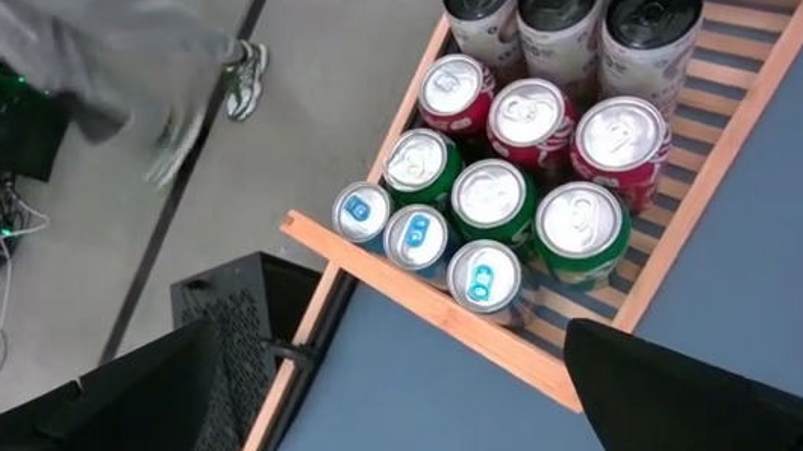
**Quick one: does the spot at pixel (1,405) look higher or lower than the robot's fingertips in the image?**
Lower.

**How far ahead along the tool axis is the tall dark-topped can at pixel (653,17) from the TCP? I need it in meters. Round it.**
0.25 m.

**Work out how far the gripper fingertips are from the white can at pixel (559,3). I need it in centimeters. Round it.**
33 cm.

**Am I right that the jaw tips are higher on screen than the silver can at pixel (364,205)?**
No.

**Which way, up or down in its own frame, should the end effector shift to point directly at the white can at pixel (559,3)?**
Up.

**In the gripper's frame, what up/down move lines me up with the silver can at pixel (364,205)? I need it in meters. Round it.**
Down 0.04 m.

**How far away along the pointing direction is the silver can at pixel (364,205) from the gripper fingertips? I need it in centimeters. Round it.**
29 cm.

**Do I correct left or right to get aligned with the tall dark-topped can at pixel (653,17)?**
Right.

